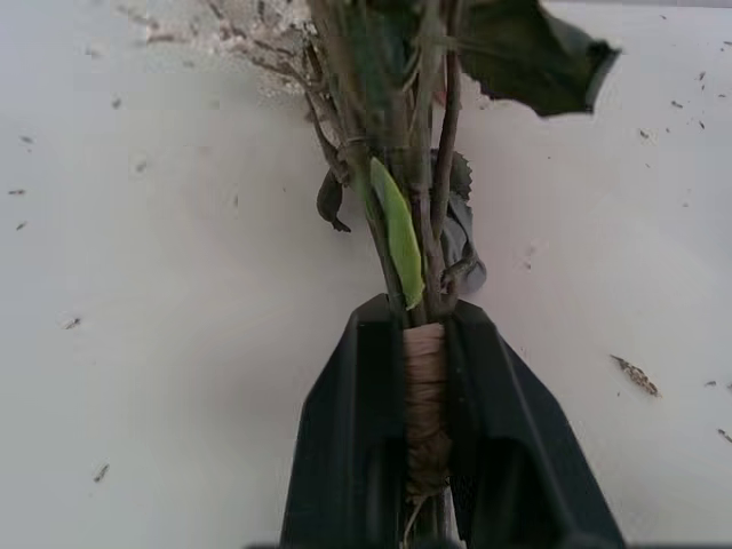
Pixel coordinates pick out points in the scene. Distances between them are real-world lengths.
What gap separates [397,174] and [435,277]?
2.1cm

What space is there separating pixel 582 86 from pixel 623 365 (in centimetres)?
7.6

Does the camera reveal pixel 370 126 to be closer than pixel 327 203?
Yes

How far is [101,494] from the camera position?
10.1 cm

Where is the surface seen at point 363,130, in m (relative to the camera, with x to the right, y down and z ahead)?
(0.000, -0.028, 0.085)

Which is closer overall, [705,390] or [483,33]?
[483,33]

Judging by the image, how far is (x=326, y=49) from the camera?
0.082 meters

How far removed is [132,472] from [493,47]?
0.117m

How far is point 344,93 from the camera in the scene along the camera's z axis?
0.273ft

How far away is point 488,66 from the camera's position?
0.269 feet

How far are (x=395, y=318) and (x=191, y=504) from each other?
6.2 centimetres

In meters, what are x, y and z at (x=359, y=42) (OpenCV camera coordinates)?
(-0.001, -0.040, 0.077)

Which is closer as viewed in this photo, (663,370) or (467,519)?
(467,519)

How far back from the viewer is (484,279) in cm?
12.0

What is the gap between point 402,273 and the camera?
0.084m

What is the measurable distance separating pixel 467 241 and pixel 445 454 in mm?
49

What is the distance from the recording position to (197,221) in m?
0.127

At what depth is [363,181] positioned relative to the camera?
0.292ft

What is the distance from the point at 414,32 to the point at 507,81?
1.9cm

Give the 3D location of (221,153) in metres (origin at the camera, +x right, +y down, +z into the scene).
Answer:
(-0.043, -0.037, 0.135)

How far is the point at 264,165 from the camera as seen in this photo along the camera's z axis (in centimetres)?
13.3
